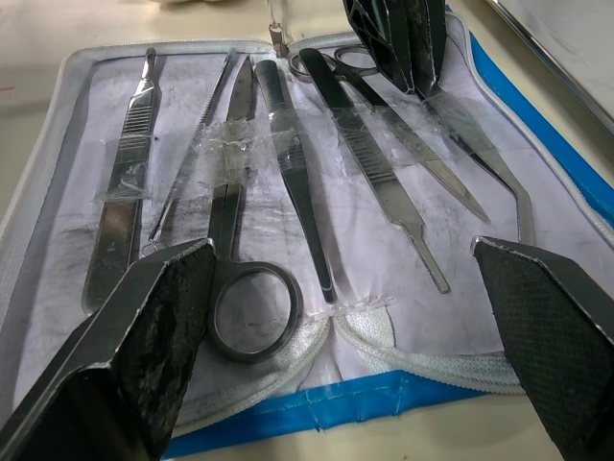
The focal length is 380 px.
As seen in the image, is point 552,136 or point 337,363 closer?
point 337,363

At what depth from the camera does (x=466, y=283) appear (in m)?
0.095

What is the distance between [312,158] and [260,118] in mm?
29

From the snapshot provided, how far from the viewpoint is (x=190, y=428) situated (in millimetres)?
76

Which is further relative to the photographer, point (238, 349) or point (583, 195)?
point (583, 195)

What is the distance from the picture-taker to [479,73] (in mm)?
148

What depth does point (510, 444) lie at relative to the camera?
75mm

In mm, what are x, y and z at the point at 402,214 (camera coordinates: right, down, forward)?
(27, -3, 108)

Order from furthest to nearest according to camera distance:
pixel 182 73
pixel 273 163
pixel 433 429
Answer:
pixel 182 73
pixel 273 163
pixel 433 429

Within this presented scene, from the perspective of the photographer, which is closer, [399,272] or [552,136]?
[399,272]

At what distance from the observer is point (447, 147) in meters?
0.124

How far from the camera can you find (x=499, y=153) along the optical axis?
12.1 centimetres

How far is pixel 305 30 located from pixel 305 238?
0.124 meters

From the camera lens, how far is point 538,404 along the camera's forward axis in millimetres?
73

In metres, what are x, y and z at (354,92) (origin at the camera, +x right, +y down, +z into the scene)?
(0.018, -0.051, 0.145)

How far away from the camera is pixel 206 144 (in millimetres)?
128

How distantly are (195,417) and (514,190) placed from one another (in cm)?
10.4

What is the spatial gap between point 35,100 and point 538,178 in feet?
0.618

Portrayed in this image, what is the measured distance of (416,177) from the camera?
0.117m

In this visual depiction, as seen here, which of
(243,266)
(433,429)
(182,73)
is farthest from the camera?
(182,73)

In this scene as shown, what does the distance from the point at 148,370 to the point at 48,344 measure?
42 millimetres

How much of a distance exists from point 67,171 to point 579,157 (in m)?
0.164

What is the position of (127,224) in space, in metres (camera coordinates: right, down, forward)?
(-0.051, -0.001, 0.107)
